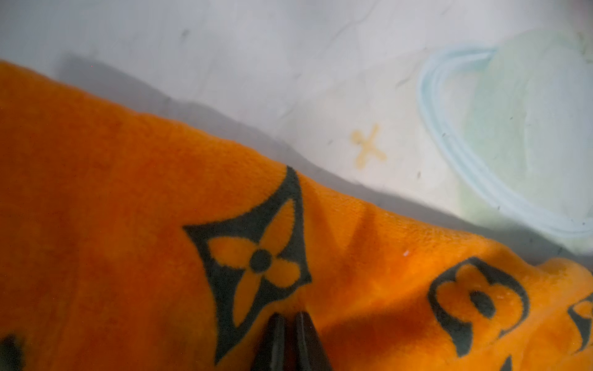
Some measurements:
Of point [533, 51] and point [241, 48], which sits deeper in the scene?
Point [533, 51], it's more distant.
Camera distance of point [173, 314]?
Looks like 6.9 cm.
Is point [513, 328] set back farther from the camera than point [318, 113]? (yes/no)
yes
Along the viewing direction, how far away is point [312, 169]?
Point [312, 169] sits about 9.6 cm away.
